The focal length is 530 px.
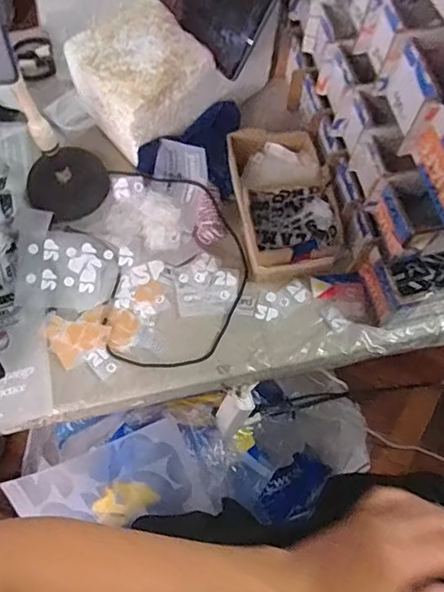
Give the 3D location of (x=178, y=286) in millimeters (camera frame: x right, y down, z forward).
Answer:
(-57, -6, 684)

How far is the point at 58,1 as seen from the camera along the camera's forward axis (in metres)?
0.923

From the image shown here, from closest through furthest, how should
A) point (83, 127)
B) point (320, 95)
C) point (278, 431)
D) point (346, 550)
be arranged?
point (346, 550)
point (320, 95)
point (83, 127)
point (278, 431)

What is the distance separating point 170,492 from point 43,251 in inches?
16.52

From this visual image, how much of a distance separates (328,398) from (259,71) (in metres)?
0.499

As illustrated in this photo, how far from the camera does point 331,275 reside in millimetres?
690

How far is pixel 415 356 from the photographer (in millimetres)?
1378

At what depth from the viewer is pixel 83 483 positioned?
0.793 metres

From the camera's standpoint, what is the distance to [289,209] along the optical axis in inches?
27.24

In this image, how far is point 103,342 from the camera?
65.4 cm

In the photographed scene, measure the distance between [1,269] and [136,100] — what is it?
0.890 feet

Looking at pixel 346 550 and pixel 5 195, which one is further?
pixel 5 195

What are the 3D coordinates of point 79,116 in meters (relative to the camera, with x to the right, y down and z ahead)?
(-0.206, -0.250, 0.803)

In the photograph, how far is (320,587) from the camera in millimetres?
340

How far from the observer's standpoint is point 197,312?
0.666 meters

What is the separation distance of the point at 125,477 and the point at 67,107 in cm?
55.6

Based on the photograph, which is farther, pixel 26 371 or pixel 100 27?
pixel 100 27

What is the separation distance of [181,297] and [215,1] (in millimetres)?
357

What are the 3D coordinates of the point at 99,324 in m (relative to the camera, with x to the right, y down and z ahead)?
(-0.155, 0.042, 0.666)

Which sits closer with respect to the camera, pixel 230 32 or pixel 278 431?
pixel 230 32

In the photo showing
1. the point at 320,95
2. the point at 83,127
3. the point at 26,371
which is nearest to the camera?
the point at 26,371

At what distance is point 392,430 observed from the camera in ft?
4.534

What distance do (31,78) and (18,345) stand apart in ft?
1.369
